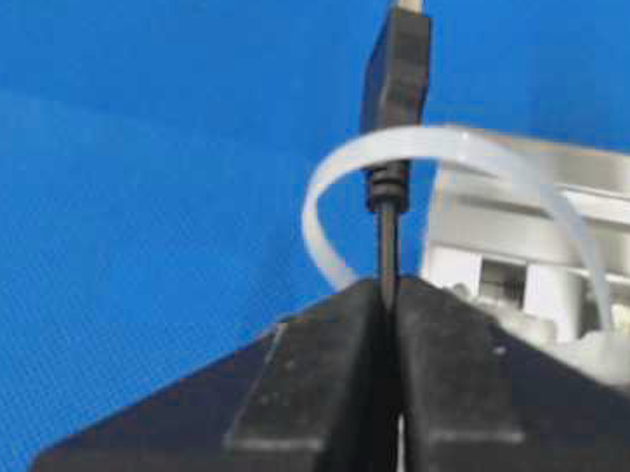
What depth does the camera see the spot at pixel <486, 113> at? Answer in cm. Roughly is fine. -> Depth: 25 cm.
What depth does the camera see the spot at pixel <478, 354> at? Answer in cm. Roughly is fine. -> Depth: 12 cm.
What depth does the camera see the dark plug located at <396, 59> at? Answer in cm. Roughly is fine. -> Depth: 15 cm.
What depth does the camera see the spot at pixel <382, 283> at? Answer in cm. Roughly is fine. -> Depth: 14 cm.
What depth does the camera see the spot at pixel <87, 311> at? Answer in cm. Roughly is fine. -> Depth: 22 cm.
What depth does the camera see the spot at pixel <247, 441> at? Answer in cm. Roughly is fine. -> Depth: 9 cm.
